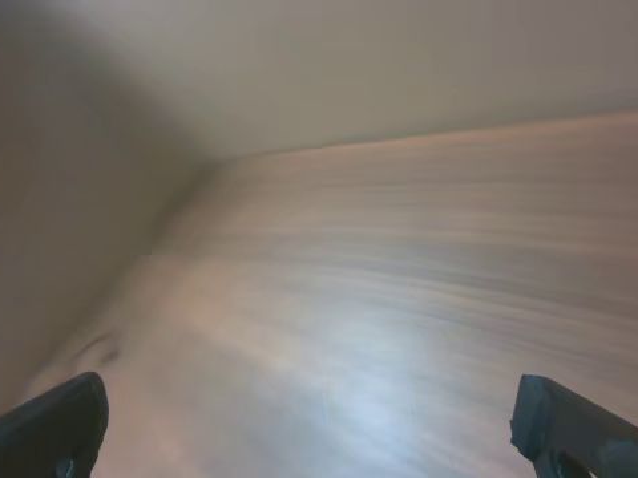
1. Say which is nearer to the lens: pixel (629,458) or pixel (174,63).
pixel (629,458)
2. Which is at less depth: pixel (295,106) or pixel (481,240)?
pixel (481,240)
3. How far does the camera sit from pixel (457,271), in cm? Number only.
43.5
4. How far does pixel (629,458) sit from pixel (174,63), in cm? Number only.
90.2
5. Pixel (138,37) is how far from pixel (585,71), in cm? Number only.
75.5
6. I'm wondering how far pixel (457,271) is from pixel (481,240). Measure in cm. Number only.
4.2
